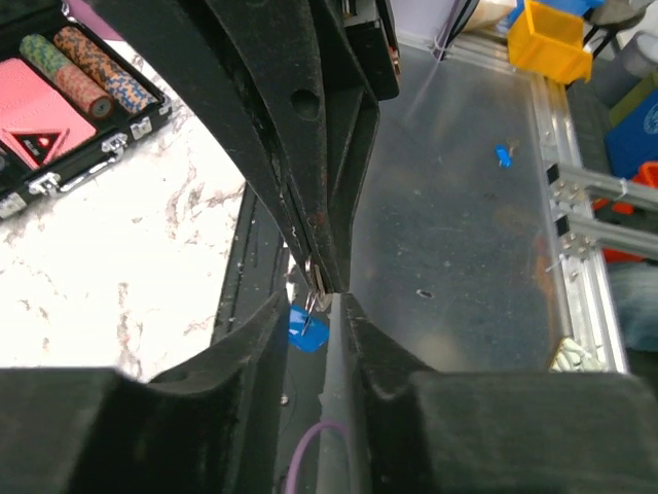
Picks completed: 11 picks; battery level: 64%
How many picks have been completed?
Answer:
11 picks
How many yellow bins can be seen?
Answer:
There is one yellow bin.
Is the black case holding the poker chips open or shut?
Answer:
The case is open.
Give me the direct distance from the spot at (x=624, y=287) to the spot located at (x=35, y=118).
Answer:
~98.3 centimeters
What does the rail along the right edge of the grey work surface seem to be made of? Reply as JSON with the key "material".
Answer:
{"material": "metal"}
